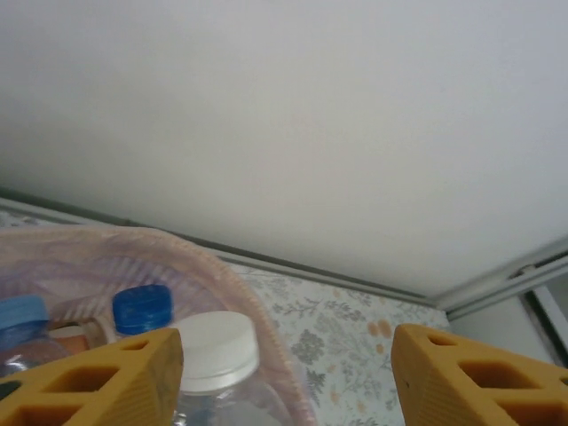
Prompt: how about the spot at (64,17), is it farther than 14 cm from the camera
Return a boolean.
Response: True

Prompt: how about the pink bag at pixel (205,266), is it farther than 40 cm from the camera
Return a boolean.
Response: False

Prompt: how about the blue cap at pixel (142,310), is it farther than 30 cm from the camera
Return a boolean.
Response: False

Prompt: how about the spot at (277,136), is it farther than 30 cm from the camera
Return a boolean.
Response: True

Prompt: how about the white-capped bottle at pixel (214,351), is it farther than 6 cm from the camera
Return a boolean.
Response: True

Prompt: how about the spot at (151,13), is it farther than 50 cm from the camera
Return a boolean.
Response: False

